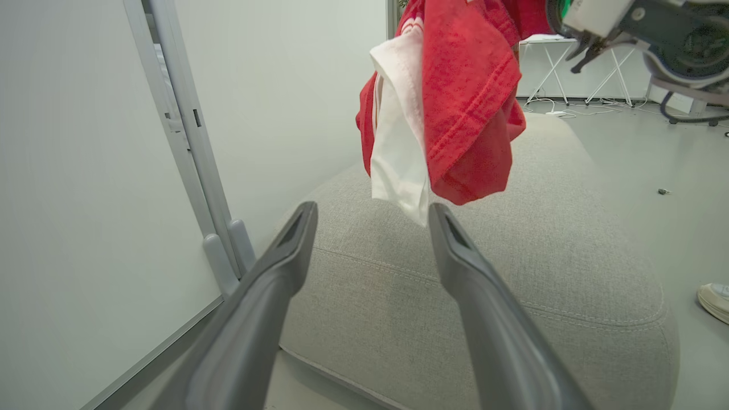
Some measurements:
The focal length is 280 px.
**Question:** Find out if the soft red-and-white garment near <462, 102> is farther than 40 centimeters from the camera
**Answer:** no

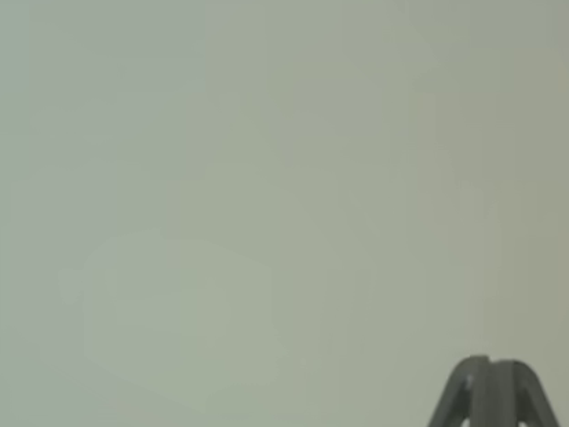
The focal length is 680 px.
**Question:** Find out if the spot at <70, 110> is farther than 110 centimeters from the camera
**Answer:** no

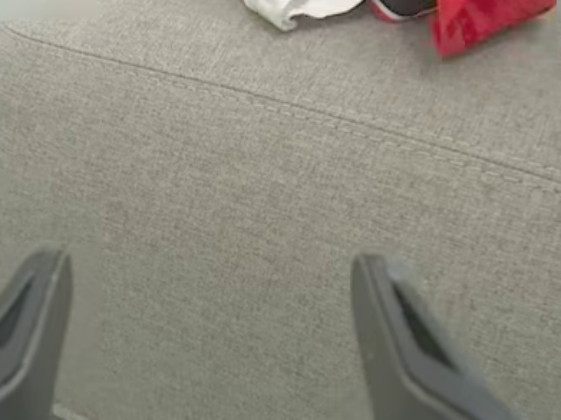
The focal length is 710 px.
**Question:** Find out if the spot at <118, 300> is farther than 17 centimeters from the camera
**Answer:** yes

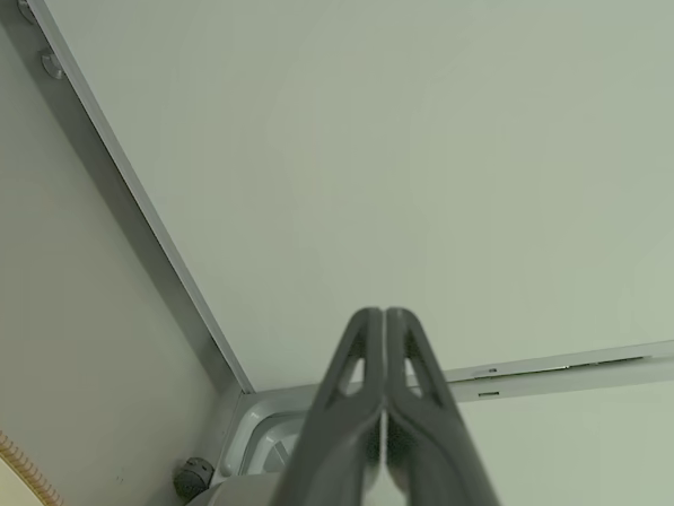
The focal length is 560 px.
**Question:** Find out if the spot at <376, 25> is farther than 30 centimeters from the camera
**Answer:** yes

